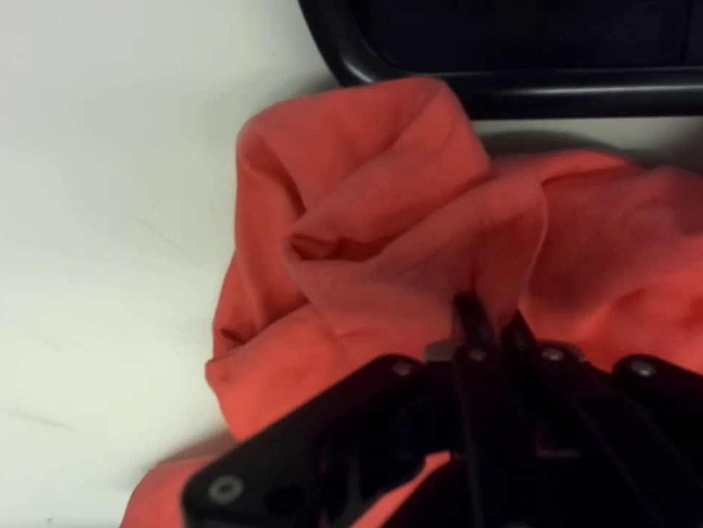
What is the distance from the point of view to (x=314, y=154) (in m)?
0.174

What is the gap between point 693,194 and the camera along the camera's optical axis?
170 millimetres

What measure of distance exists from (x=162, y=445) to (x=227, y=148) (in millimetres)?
137

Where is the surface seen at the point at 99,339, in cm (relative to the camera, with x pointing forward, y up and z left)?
(23.7, -3.2, 10.8)

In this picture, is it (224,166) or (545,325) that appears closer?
(545,325)

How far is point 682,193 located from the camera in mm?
170

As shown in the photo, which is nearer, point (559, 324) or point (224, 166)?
point (559, 324)

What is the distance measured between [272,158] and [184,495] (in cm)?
12.3

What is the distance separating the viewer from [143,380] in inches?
9.45

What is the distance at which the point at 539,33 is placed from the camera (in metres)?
0.178

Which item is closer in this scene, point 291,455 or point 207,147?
point 291,455

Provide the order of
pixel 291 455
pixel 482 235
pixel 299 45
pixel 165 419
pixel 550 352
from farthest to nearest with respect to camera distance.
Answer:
pixel 165 419 > pixel 299 45 > pixel 482 235 > pixel 550 352 > pixel 291 455

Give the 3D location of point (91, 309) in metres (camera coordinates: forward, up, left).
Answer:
(0.234, -0.019, 0.110)

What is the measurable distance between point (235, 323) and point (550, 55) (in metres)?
0.151

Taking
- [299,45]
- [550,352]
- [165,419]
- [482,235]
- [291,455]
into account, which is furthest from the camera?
[165,419]

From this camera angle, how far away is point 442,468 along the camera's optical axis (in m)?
0.094

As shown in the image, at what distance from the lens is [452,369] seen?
122 millimetres

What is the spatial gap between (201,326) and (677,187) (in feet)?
0.613

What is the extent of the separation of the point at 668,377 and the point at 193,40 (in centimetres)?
18.6

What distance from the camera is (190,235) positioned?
0.219 meters

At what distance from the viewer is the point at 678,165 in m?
0.190

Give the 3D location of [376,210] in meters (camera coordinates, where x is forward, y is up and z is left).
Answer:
(0.165, 0.016, -0.008)
